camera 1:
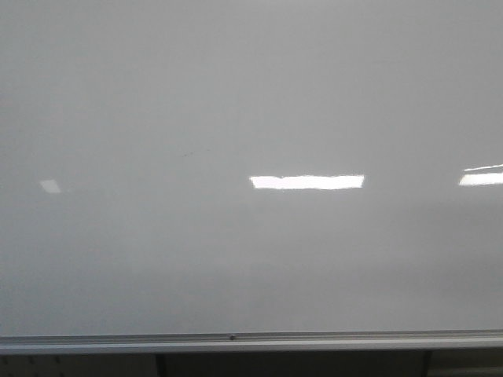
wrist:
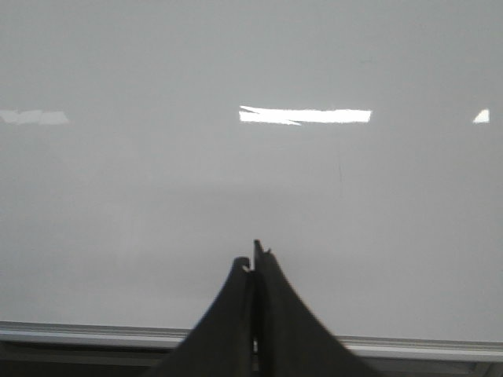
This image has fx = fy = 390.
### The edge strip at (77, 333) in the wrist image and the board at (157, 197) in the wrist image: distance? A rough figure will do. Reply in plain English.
About 16 cm apart.

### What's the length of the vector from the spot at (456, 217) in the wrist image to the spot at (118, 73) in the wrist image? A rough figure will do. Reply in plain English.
About 33 cm.

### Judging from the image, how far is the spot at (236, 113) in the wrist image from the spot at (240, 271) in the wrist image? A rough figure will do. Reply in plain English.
Just about 26 cm.

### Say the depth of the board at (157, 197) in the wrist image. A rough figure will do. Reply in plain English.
Looks like 36 cm.

